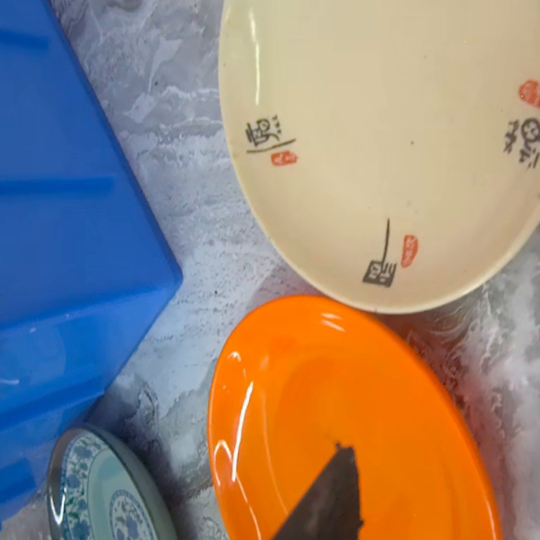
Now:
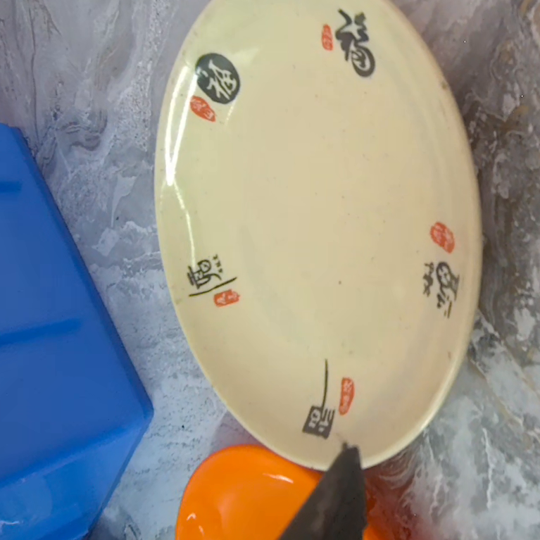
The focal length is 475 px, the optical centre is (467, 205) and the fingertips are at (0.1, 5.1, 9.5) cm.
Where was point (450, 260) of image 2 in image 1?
out of view
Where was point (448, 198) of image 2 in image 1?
out of view
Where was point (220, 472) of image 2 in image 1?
[268, 322]
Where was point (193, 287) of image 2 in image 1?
[251, 144]
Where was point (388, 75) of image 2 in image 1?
out of view
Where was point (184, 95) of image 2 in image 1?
out of view
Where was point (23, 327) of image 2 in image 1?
[59, 177]
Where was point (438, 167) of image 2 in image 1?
out of view
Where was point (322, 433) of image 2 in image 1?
[383, 283]
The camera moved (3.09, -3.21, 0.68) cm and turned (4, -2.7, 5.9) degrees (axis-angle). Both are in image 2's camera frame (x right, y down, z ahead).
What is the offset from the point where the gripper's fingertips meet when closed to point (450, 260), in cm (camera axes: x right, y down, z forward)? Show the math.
In image 1: out of view, so can't triangulate
Estimated depth ≈ 13.3 cm
Right of the camera = (x - centre x) × depth / focal length = (450 - 467) × 13.3 / 475 = -0.5 cm
Down from the camera = (y - centre y) × depth / focal length = (260 - 205) × 13.3 / 475 = 1.5 cm
Offset = (right, down, depth) - fingertips = (-0.5, 1.5, 13.3) - (0.1, 5.1, 9.5) = (-0.6, -3.6, 3.8) cm
If I closed now, would that point be between the fingertips? no
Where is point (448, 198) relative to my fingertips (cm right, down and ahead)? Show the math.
In image 1: out of view, so can't triangulate
Estimated depth ≈ 13.1 cm
Right of the camera = (x - centre x) × depth / focal length = (448 - 467) × 13.1 / 475 = -0.5 cm
Down from the camera = (y - centre y) × depth / focal length = (198 - 205) × 13.1 / 475 = -0.2 cm
Offset = (right, down, depth) - fingertips = (-0.5, -0.2, 13.1) - (0.1, 5.1, 9.5) = (-0.6, -5.3, 3.6) cm
If I closed now, would that point be between the fingertips? no
